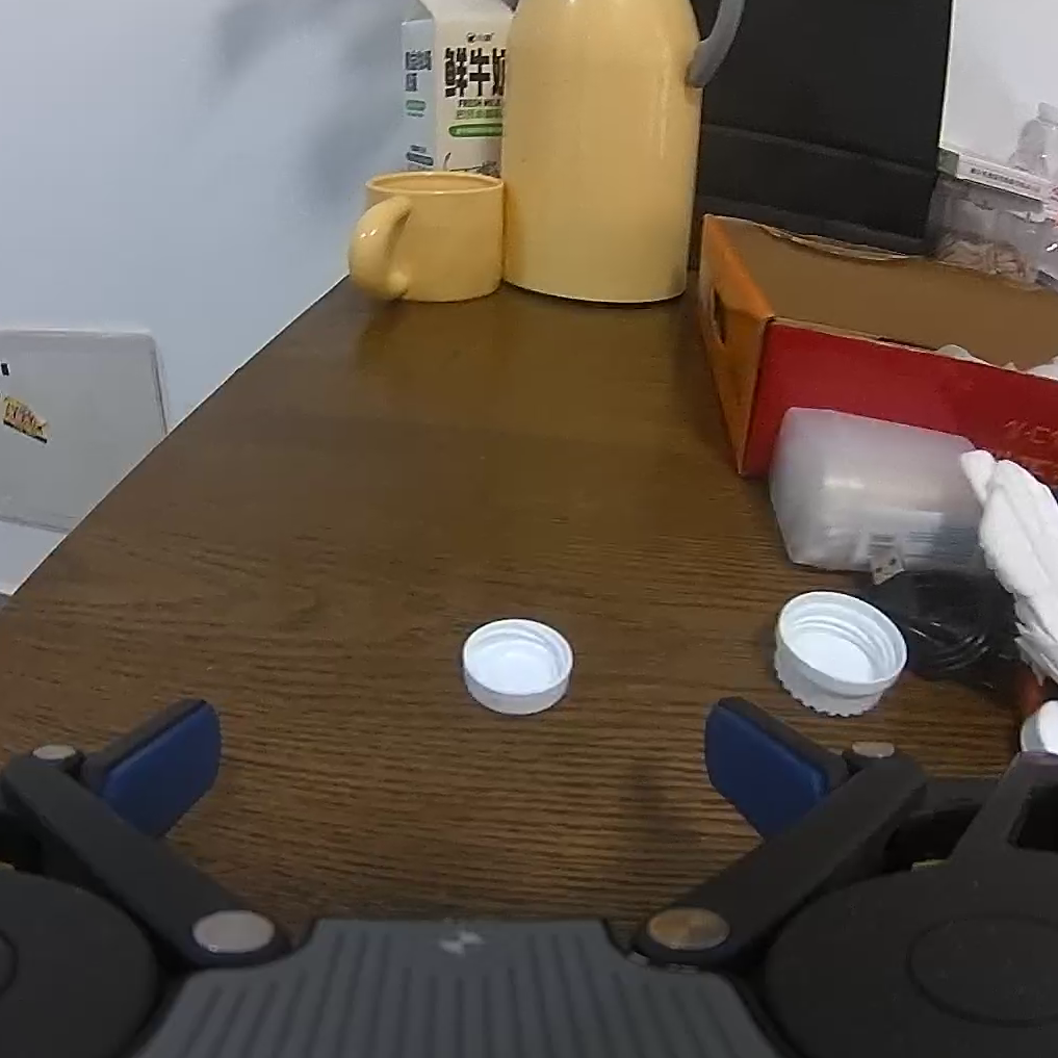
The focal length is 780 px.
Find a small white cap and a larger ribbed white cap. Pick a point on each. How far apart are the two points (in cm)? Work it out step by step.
Small white cap: at (518, 665), depth ≈ 20.8 cm
Larger ribbed white cap: at (841, 654), depth ≈ 20.5 cm
Gap in the image plane ≈ 9.5 cm
Depth gap = 20.8 − 20.5 = 0.3 cm
Total distance = √(gap in the image plane² + depth gap²) = √(9.5² + 0.3²) = 9.5 cm
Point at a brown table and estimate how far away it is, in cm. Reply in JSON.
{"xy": [313, 496], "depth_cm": 29.8}
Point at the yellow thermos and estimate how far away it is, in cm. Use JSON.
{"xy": [610, 101], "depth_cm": 43.6}
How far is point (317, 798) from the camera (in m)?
0.181
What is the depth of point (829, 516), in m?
0.241
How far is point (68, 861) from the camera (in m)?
0.071
